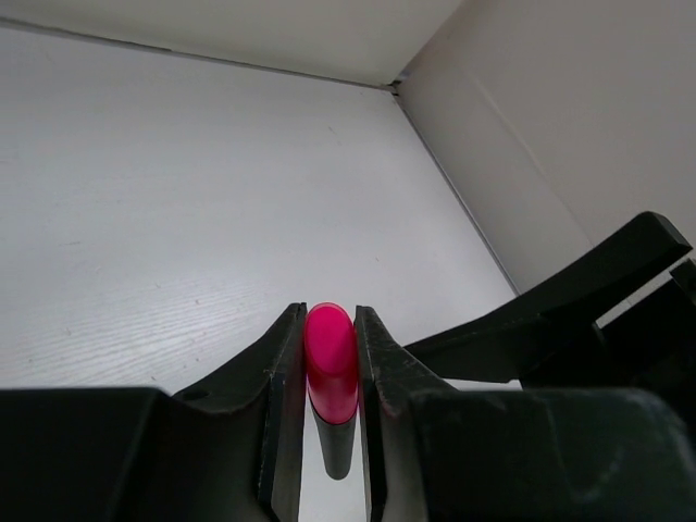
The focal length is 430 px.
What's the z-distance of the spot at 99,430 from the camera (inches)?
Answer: 1.3 inches
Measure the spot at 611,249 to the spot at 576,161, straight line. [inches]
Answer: 28.6 inches
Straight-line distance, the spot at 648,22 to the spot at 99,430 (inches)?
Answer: 35.6 inches
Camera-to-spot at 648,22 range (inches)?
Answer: 26.5 inches
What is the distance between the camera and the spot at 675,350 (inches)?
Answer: 6.3 inches
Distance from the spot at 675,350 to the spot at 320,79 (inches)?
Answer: 30.1 inches
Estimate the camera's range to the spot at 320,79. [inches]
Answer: 31.3 inches
